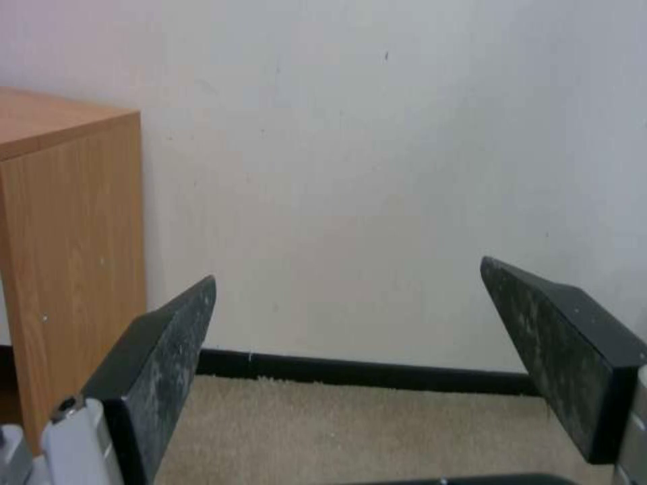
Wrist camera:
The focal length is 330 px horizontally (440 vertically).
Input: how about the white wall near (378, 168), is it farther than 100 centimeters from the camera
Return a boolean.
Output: false
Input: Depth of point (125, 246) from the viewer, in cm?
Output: Roughly 56.6 centimeters from the viewpoint.
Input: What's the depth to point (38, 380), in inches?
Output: I'd estimate 14.6 inches.
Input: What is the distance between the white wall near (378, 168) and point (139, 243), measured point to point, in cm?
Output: Roughly 48.5 centimeters.
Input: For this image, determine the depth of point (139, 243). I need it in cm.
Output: I'd estimate 62.7 centimeters.
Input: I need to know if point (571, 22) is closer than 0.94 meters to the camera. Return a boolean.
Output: true
